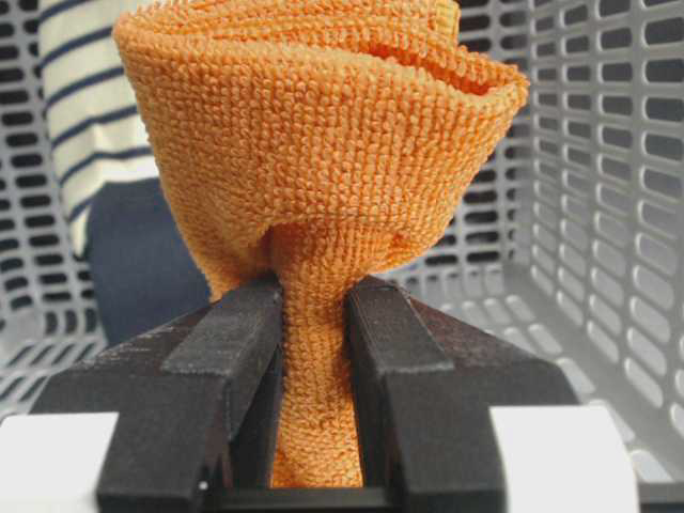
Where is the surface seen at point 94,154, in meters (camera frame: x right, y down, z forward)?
(-0.118, -0.049, 0.340)

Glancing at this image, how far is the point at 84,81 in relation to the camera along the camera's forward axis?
0.33m

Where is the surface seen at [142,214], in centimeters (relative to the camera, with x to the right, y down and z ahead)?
(-9.7, -2.0, 35.2)

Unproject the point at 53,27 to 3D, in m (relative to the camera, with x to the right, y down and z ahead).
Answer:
(-0.135, -0.110, 0.331)

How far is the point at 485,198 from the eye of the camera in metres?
0.47

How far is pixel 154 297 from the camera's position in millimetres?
362

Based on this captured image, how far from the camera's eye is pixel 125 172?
0.34m

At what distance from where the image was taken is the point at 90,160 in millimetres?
342

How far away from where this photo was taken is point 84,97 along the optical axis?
0.33 meters

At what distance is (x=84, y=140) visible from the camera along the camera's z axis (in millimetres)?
340

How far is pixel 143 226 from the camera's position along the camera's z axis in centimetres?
35.4

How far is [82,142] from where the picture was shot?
341 millimetres
